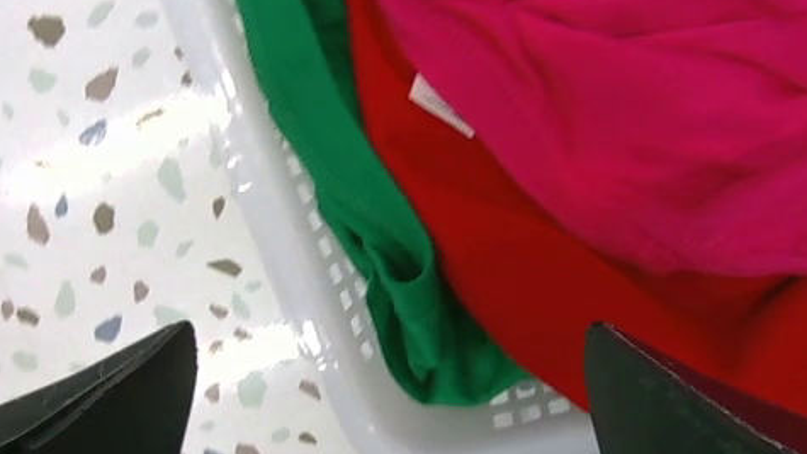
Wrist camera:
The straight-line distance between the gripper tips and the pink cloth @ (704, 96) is 0.137 metres.
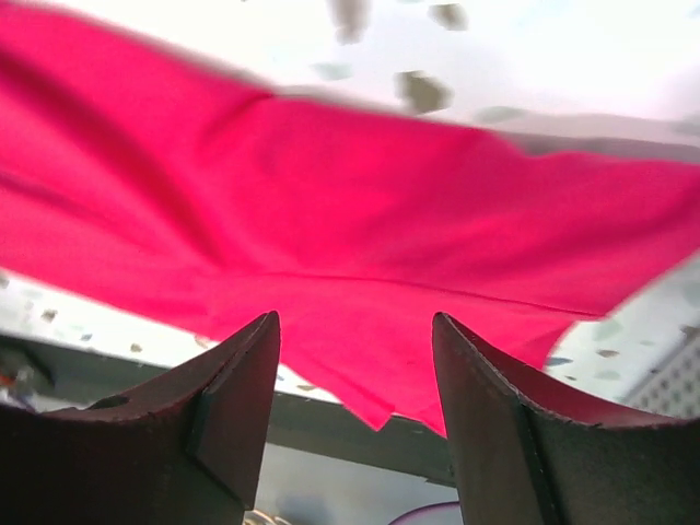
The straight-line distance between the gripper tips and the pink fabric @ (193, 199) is 0.118 metres.
